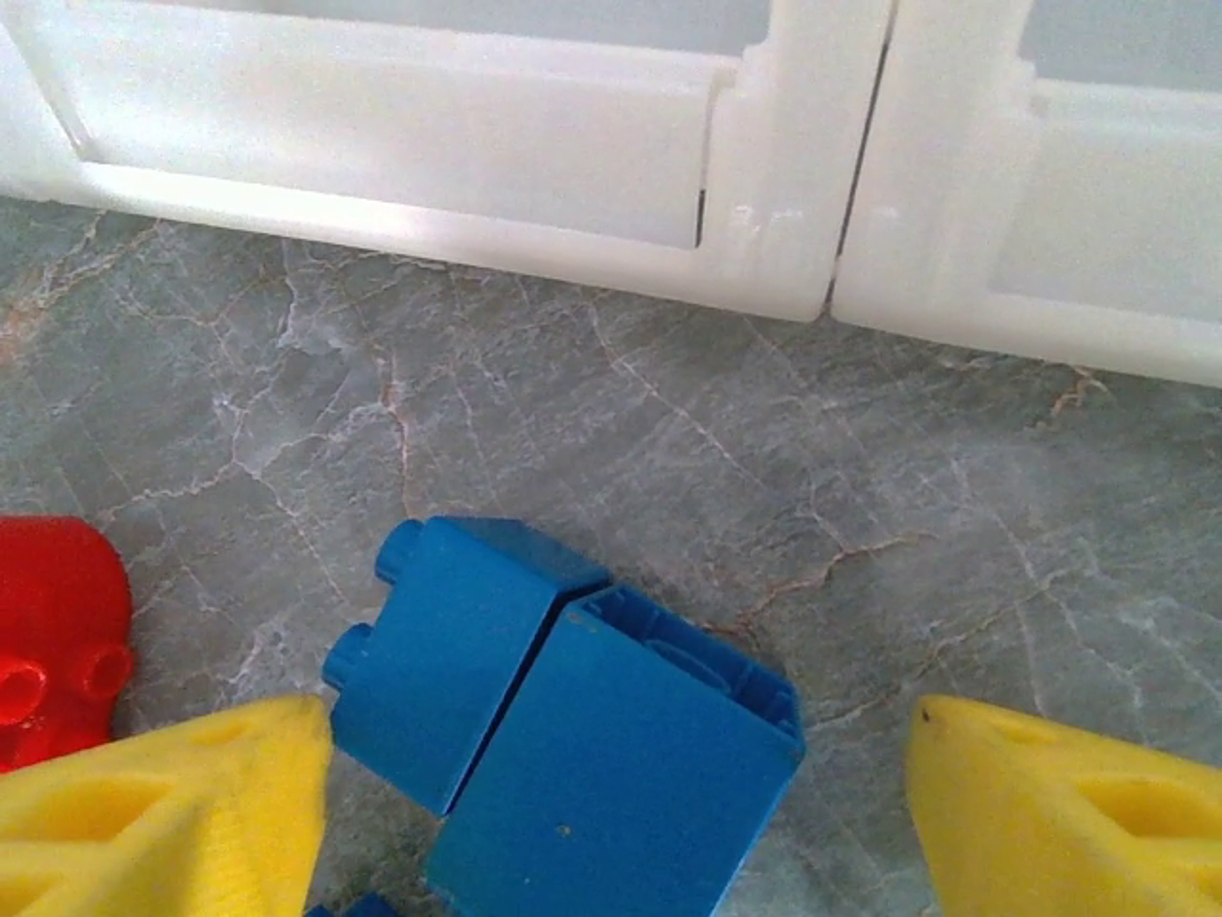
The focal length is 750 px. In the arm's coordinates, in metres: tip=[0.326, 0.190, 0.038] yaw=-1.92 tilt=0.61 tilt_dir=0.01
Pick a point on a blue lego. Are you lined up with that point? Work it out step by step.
Blue lego: at (638, 753)
Going straight down, the gripper lands at: (621, 733)
Offset right in the image: about 0.004 m
Offset up in the image: about 0.000 m
Image right, in the arm's axes = (cos(yaw), sin(yaw)) = (cos(-1.92), sin(-1.92)) = (-0.342, -0.940)
Image up, in the arm's axes = (-sin(yaw), cos(yaw)) = (0.940, -0.342)
Move = offset right * image right + offset up * image up = 0.004 * (-0.342, -0.940) + 0.000 * (0.940, -0.342) = (-0.001, -0.004) m
Target = tip + move = (0.326, 0.190) + (-0.001, -0.004) = (0.325, 0.186) m
Length of the move = sqrt((-0.001)^2 + (-0.004)^2) = 0.004 m
Lined up (within 0.02 m)? 0.004 < 0.02, so yes
